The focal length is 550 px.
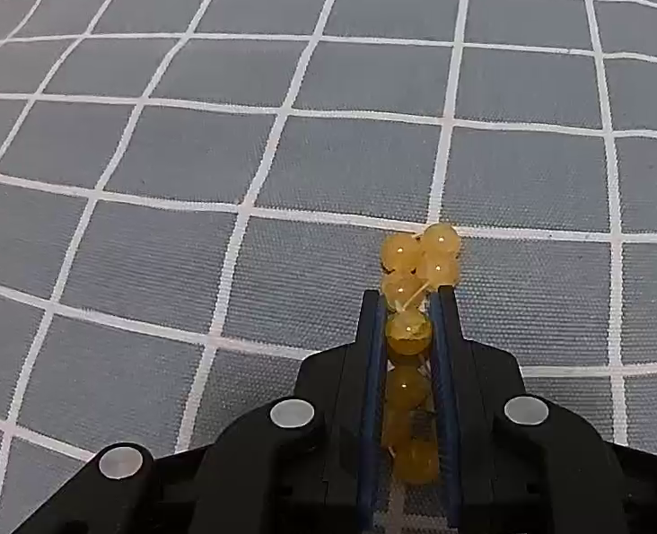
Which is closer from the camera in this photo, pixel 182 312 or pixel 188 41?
pixel 182 312

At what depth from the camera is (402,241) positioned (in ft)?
0.439

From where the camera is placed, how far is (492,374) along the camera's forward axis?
0.300 ft

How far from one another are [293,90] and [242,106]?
0.017m

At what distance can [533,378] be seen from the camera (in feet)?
0.399

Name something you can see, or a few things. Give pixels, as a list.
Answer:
- yellow bead bracelet [420, 257]

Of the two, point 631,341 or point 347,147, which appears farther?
point 347,147

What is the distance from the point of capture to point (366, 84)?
6.64 inches

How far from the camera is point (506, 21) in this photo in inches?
6.97

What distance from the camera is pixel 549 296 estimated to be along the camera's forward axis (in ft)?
0.426

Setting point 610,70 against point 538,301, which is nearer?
point 538,301

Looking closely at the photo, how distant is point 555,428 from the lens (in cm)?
7.4

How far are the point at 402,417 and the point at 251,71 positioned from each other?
0.404 feet

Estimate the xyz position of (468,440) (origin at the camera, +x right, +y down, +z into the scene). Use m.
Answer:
(0.020, 0.027, 0.079)

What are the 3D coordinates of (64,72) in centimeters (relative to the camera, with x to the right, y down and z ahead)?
(-10.6, -7.1, 19.0)

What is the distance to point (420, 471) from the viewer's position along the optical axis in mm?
112

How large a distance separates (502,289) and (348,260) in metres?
0.039

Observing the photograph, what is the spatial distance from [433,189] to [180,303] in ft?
0.244
